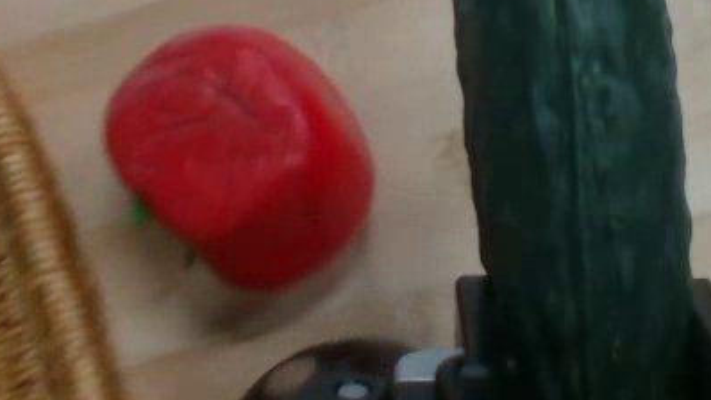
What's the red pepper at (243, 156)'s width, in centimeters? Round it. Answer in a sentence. Side to side, the width of the red pepper at (243, 156) is about 8 cm.
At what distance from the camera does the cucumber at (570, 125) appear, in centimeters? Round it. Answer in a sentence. Measured from the camera, the cucumber at (570, 125) is 15 cm away.
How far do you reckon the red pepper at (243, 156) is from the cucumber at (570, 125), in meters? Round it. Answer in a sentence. Going straight from the red pepper at (243, 156) to the cucumber at (570, 125) covers 0.17 m.
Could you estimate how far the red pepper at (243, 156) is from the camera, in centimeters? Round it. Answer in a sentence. The red pepper at (243, 156) sits 30 cm from the camera.
